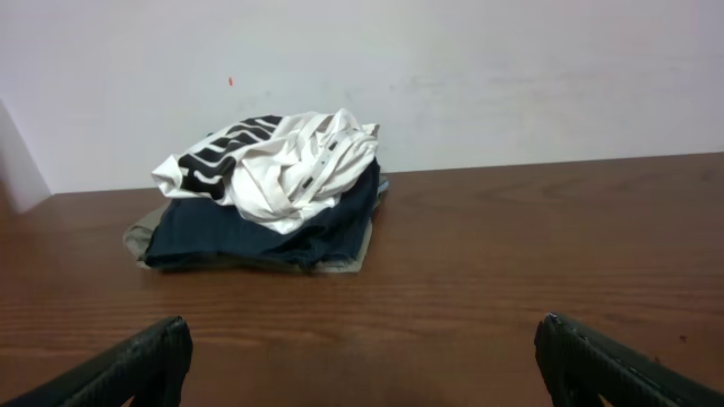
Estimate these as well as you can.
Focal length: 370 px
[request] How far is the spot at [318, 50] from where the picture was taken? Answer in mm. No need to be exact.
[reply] 536
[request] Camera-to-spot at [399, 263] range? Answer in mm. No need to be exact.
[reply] 413
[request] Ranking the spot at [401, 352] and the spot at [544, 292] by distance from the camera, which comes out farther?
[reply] spot at [544, 292]
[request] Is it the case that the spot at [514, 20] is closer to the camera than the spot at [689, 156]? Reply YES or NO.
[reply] YES
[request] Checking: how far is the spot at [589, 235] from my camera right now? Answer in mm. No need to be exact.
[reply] 435
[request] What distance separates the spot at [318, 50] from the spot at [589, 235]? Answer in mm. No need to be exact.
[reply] 439
